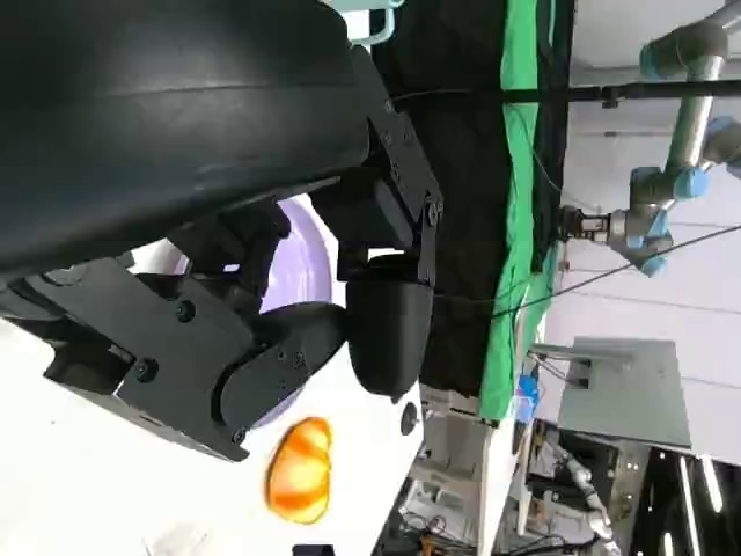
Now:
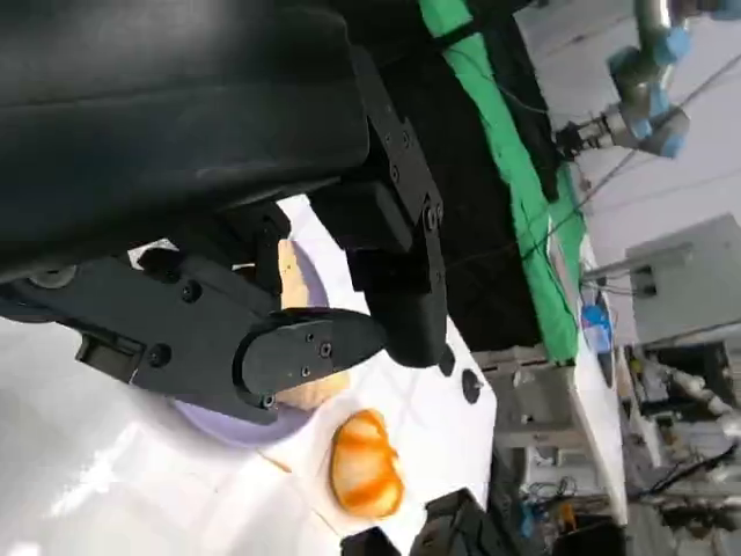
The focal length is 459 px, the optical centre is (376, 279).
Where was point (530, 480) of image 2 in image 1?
[407, 507]
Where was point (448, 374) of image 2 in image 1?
[395, 402]
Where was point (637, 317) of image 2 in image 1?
[563, 403]
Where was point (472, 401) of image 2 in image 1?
[405, 433]
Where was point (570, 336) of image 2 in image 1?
[504, 401]
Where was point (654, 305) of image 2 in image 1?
[581, 397]
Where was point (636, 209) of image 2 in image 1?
[596, 303]
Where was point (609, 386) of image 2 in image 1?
[514, 452]
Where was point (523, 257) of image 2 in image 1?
[494, 315]
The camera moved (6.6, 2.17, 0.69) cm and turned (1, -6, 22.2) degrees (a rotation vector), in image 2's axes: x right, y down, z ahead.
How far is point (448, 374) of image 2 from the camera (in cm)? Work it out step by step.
Match in image 1: (395, 402)
Lens distortion: small
Without the rotation = (395, 402) rotated by (-1, 6, -22.2) degrees = (490, 386)
Parallax in x = 490 - 448 = 42 px
Pixels from centre = 490 - 376 = 114 px
Depth = (focal length * move right - pixels from centre * move ahead) / parallax = (459 * 6.6 - 114 * 0.69) / 42 = (3029.4 - 78.66) / 42 = 2950.74 / 42 = 70.3 cm
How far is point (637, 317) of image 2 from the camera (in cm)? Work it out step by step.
Match in image 1: (563, 403)
Lens distortion: small
Without the rotation = (563, 403) rotated by (-1, 6, -22.2) degrees = (659, 324)
Parallax in x = 659 - 637 = 22 px
Pixels from centre = 659 - 376 = 283 px
Depth = (focal length * move right - pixels from centre * move ahead) / parallax = (459 * 6.6 - 283 * 0.69) / 22 = (3029.4 - 195.27) / 22 = 2834.13 / 22 = 128.8 cm
